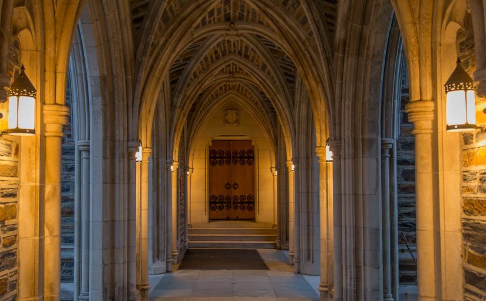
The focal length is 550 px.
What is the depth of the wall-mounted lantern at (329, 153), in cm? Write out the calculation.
Edges: (328, 145), (329, 161)
True size ≈ 28.4 cm
Size in the image = √((329 − 328)² + (161 − 145)²) = 16 px
Distance from the camera = focal length × true size ÷ size in the image = 550 × 28.4 ÷ 16 = 976.2 cm
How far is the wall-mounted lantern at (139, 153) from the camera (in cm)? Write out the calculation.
Edges: (139, 145), (139, 162)
True size ≈ 27.6 cm
Size in the image = 162 − 145 = 17 px
Distance from the camera = focal length × true size ÷ size in the image = 550 × 27.6 ÷ 17 = 892.9 cm
